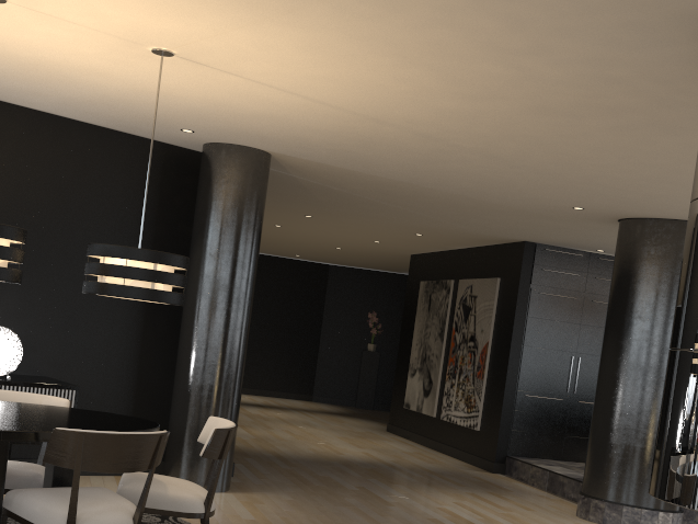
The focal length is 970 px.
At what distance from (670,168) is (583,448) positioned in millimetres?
5773

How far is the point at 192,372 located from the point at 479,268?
5732 mm

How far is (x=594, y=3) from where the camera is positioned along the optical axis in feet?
12.5

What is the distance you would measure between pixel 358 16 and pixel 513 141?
7.44 feet

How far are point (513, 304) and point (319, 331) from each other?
8.16 metres

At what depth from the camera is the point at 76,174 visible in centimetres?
752

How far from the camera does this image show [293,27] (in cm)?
459

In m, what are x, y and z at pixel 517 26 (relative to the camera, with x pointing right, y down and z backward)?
(0.70, -0.97, -4.18)

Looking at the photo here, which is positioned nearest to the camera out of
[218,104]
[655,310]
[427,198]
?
[218,104]

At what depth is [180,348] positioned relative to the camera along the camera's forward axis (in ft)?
25.2

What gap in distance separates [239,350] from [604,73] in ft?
13.0

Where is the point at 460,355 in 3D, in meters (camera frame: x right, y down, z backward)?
(1.45, 1.21, -12.47)

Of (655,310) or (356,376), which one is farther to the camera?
(356,376)

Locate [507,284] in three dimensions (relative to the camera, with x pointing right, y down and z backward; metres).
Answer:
(1.89, 0.27, -11.59)

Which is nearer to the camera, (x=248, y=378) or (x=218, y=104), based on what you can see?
(x=218, y=104)

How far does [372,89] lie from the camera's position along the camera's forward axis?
18.0ft

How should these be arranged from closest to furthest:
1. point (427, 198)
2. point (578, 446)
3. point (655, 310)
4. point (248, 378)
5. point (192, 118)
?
1. point (192, 118)
2. point (655, 310)
3. point (427, 198)
4. point (578, 446)
5. point (248, 378)

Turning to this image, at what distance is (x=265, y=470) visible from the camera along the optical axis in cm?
904

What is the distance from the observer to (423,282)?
1413 centimetres

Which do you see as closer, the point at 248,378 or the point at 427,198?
the point at 427,198

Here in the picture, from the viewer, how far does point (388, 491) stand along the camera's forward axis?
8734mm

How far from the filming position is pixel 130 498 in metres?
4.98

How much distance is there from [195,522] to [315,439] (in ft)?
19.9
